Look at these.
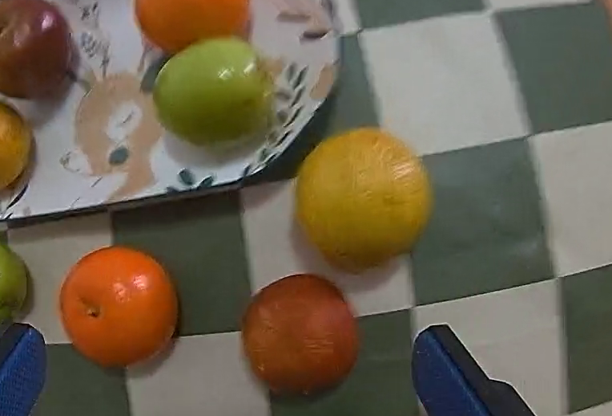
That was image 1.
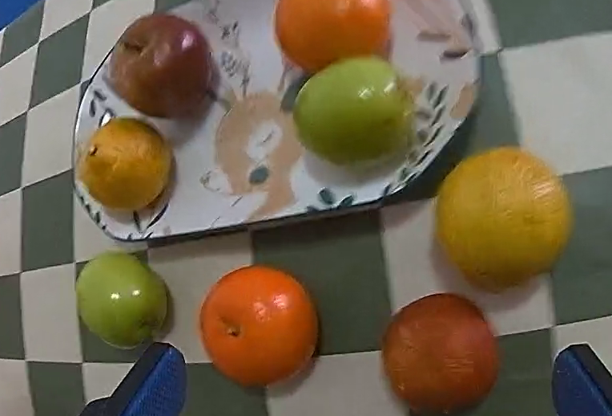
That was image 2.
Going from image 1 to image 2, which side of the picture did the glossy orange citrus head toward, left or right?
right
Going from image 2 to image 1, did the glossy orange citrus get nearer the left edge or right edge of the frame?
left edge
